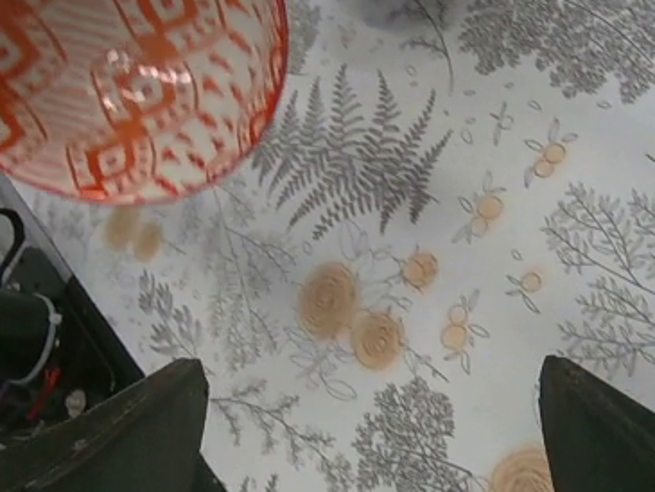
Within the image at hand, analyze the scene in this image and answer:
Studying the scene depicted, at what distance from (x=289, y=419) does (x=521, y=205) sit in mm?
157

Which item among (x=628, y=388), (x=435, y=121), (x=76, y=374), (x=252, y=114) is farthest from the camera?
(x=76, y=374)

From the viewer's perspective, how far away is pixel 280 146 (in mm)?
426

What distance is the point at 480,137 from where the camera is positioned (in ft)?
1.090

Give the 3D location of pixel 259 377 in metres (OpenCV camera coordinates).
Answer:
(-0.036, 0.071, 0.379)

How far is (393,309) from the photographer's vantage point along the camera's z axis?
1.097ft

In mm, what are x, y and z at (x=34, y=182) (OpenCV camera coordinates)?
(-92, -20, 230)

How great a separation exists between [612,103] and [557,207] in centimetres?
5.0

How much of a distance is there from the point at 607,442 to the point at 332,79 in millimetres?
338

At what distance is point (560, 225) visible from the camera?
0.291 meters

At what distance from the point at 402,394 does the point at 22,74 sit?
197 millimetres

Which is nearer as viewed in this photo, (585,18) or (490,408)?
(490,408)

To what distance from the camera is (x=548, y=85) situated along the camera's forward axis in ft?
1.039

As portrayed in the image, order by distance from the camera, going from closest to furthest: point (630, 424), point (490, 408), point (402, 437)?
point (630, 424)
point (490, 408)
point (402, 437)

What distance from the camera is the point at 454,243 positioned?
0.323 m

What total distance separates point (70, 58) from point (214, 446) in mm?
229

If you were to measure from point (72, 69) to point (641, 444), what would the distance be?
8.05 inches

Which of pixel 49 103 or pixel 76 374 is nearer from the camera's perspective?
pixel 49 103

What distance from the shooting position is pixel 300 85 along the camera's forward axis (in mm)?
432

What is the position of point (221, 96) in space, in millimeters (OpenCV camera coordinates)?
(-32, -46, 225)

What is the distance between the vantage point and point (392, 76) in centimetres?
38.3

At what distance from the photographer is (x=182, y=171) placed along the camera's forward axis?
227 millimetres

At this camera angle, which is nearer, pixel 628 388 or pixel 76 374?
pixel 628 388
